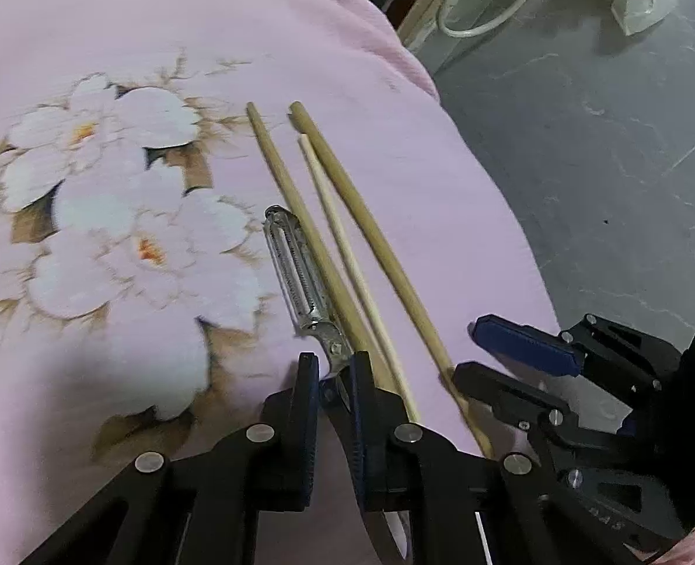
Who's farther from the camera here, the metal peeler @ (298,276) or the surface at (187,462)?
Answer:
The metal peeler @ (298,276)
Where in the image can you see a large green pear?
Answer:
Large green pear not visible
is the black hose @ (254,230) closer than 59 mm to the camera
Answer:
Not in the image
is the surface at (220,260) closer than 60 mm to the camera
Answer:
No
